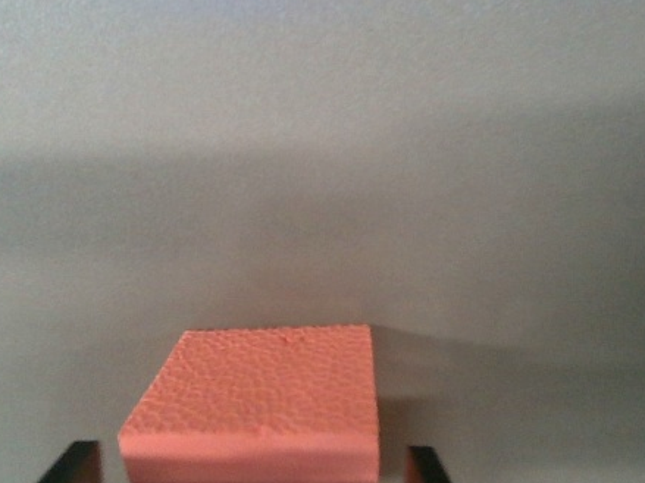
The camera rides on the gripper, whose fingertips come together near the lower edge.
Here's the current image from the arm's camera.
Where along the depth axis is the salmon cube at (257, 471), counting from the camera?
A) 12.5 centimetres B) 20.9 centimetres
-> A)
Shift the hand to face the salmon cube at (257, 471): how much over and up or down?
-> right: 0.3 centimetres / up: 2.0 centimetres
